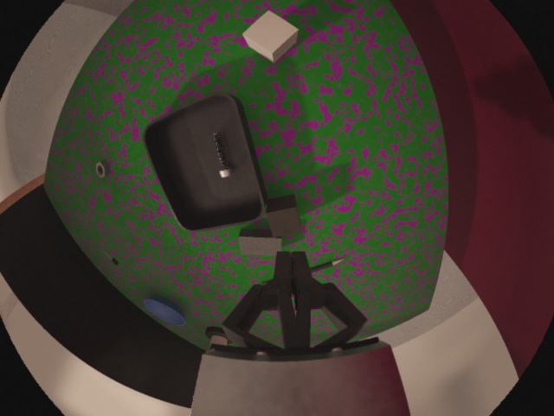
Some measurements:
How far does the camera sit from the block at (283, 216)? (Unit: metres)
I'd estimate 0.201 m.
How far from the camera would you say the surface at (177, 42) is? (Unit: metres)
About 0.131 m.
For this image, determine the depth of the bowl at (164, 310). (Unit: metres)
It's about 0.391 m away.
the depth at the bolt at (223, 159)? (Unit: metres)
The depth is 0.193 m.
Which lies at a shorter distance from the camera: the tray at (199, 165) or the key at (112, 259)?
The tray is in front.
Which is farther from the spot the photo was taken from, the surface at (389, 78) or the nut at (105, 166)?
The nut at (105, 166) is farther.
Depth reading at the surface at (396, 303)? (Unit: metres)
It's roughly 0.360 m from the lens.
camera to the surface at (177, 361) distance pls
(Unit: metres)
0.433 m, roughly.
